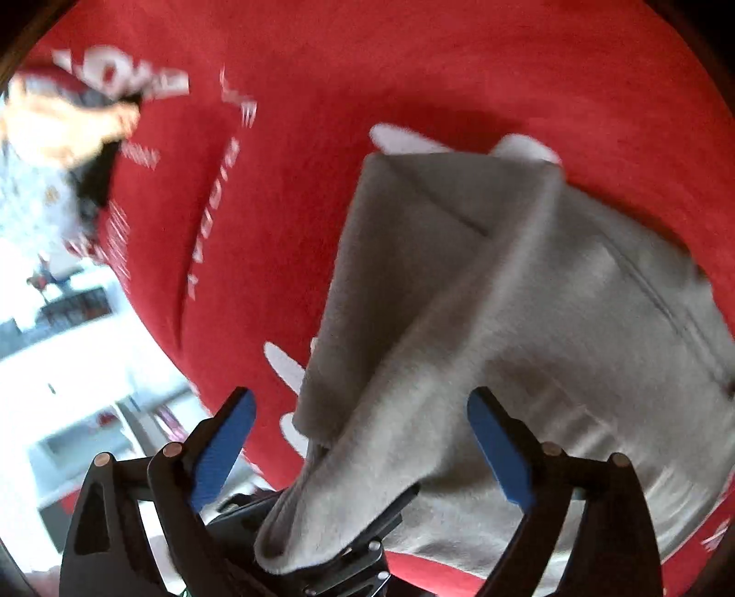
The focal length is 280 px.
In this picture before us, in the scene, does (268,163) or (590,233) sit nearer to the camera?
(590,233)

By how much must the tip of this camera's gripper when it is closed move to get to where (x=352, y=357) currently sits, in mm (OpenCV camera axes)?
(-6, -13, 13)

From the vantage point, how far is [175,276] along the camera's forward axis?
1.066 feet

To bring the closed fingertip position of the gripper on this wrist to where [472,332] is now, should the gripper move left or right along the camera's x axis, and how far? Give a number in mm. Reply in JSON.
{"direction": "right", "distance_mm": 51}

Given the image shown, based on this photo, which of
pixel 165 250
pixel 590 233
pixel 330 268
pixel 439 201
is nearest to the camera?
pixel 590 233

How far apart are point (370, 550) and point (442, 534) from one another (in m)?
0.074

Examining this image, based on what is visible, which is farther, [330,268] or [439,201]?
[330,268]

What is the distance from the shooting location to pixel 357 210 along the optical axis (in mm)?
145

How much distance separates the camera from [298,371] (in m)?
0.219

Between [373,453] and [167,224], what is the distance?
15.14 inches

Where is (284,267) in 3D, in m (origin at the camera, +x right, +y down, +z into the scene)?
(-0.060, -0.034, 0.210)

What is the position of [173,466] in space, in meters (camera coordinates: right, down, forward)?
(-0.056, 0.046, 0.060)

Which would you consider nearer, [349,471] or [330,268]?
[349,471]

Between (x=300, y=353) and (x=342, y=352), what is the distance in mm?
83

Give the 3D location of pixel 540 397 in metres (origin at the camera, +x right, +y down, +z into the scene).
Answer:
(0.095, 0.045, 0.123)

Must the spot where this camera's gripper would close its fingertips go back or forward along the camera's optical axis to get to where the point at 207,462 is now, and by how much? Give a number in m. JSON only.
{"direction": "back", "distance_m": 0.059}

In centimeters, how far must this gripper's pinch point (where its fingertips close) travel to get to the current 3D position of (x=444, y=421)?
4.9

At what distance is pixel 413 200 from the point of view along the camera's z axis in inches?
5.54

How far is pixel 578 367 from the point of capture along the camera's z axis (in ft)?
0.373

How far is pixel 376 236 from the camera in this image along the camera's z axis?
0.145 meters

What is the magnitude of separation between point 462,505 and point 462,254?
0.154 metres

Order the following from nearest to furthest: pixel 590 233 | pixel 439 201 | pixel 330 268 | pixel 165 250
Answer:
pixel 590 233 → pixel 439 201 → pixel 330 268 → pixel 165 250

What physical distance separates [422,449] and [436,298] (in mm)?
82

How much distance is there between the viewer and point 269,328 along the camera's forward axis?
0.228 meters

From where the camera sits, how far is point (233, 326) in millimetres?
257

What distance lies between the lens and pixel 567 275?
0.110 metres

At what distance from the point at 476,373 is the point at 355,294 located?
0.244ft
